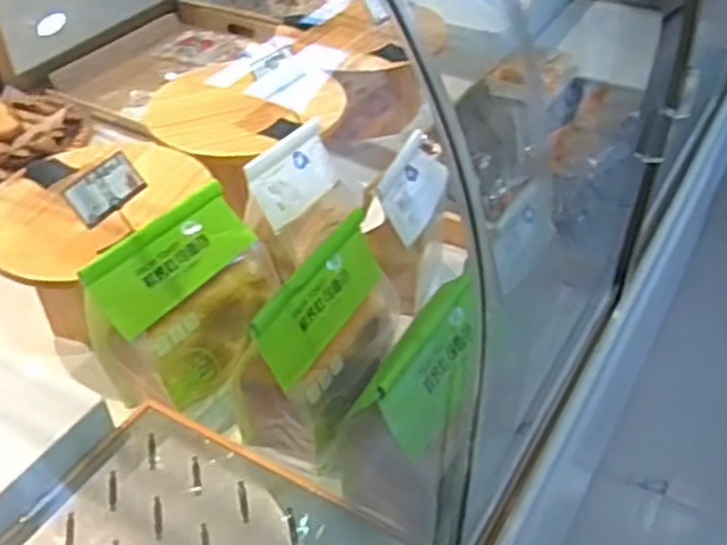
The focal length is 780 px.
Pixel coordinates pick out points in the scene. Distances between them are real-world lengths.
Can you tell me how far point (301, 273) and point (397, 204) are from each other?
0.160 metres

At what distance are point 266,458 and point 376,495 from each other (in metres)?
0.121

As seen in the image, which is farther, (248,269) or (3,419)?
(248,269)

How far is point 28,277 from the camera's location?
86.6 centimetres

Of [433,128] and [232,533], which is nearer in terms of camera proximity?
[232,533]

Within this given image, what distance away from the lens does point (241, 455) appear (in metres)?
0.781

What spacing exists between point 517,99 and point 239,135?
0.424m

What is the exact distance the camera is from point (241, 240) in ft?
2.989

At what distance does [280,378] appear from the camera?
0.742 m

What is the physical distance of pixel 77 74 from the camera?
1487 mm

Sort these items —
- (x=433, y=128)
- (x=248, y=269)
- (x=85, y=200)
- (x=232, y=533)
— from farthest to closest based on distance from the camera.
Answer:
(x=433, y=128)
(x=248, y=269)
(x=85, y=200)
(x=232, y=533)

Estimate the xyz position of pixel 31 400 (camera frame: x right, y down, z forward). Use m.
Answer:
(-0.342, 0.132, 0.792)

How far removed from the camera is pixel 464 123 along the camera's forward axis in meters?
1.306

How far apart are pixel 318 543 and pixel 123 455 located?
0.730ft

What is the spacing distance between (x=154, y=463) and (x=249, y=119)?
0.528 m

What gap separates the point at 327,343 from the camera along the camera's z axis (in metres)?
0.788

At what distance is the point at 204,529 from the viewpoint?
0.715 metres

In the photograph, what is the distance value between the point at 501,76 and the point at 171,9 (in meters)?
0.802

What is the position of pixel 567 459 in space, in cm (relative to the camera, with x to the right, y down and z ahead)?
(42.6, 39.4, 162.9)

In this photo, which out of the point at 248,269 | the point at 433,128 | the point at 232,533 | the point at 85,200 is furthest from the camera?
the point at 433,128

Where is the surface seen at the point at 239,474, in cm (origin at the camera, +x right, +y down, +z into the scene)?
(-12.4, 20.0, 76.2)

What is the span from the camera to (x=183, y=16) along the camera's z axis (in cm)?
167.7

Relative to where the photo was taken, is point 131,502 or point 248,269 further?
point 248,269
